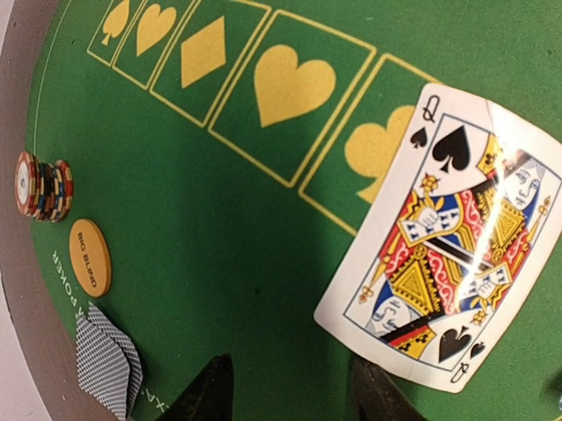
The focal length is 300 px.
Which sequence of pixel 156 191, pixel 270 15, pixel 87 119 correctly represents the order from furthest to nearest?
pixel 87 119, pixel 156 191, pixel 270 15

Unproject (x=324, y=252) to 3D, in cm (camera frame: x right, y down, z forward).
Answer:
(1.1, 1.1, 9.6)

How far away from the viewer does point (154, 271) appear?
130 millimetres

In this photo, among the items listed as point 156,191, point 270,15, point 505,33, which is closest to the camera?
point 505,33

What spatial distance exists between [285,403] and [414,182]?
10.1cm

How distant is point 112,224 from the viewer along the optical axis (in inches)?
5.55

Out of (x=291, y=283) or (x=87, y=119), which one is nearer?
(x=291, y=283)

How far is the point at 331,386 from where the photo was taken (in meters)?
0.099

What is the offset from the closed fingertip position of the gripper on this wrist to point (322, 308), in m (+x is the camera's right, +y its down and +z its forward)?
(0.010, -0.022, 0.004)

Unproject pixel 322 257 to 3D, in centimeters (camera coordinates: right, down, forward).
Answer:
(1.1, 1.2, 9.6)

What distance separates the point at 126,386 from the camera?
14.6cm

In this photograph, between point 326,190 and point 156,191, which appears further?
point 156,191

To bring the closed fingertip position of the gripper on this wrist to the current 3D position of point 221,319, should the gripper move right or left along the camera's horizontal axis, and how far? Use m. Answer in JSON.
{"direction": "left", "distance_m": 0.029}

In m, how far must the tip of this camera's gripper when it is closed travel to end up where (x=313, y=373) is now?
0.013

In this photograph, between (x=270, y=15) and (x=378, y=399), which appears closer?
(x=378, y=399)

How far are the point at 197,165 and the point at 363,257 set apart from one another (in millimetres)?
73

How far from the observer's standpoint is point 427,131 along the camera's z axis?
0.077 m

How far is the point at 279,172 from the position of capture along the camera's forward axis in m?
0.099

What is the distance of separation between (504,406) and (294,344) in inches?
3.36

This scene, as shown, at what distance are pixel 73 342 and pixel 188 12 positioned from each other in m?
0.260

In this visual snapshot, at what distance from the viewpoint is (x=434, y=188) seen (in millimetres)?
77

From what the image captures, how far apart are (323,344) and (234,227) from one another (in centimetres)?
5.4

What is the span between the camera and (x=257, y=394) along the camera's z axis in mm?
114

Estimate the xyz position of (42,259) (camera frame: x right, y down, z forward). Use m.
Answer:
(-0.219, 0.035, 0.197)

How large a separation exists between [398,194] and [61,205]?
0.641 ft

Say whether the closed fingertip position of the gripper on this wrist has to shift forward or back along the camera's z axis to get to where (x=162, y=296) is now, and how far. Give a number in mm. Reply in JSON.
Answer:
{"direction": "forward", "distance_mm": 36}

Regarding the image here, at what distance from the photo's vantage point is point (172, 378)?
13.6 centimetres
